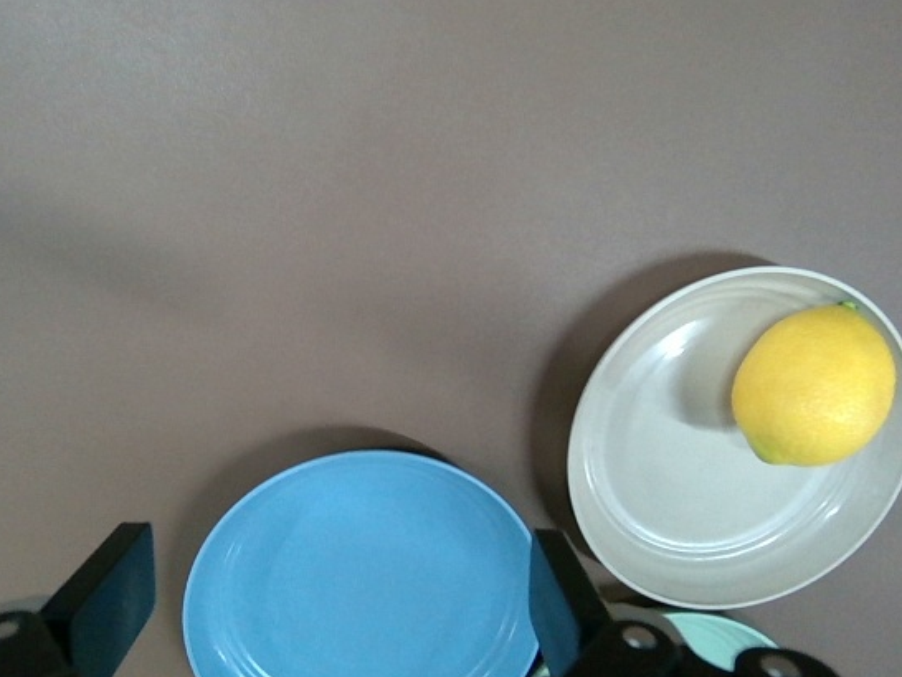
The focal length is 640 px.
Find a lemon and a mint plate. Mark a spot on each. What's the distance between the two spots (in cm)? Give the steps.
Lemon: pixel (813, 385), depth ≈ 30.4 cm
Mint plate: pixel (719, 634), depth ≈ 37.7 cm
Offset across the image ≈ 15.6 cm
Depth offset = 37.7 − 30.4 = 7.3 cm
Total distance = √(offset across the image² + depth offset²) = √(15.6² + 7.3²) = 17.2 cm
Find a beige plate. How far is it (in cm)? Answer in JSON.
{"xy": [659, 474], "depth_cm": 36.2}
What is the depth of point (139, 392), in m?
0.334
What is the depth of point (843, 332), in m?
0.310
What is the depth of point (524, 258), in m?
0.337
